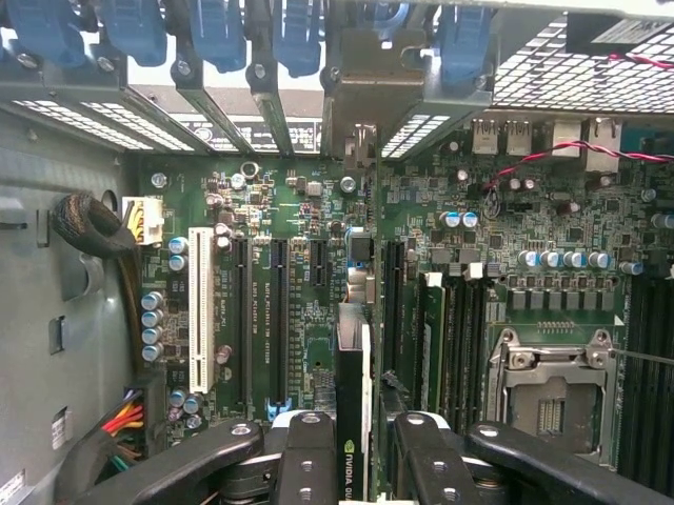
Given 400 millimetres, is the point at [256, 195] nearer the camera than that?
Yes.

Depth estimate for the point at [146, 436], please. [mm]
204 millimetres.

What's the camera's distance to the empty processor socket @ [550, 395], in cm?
23.6 centimetres.

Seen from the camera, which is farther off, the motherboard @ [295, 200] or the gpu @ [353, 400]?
The motherboard.

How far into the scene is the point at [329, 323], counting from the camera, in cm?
22.9 centimetres.

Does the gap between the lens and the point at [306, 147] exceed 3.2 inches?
Yes.

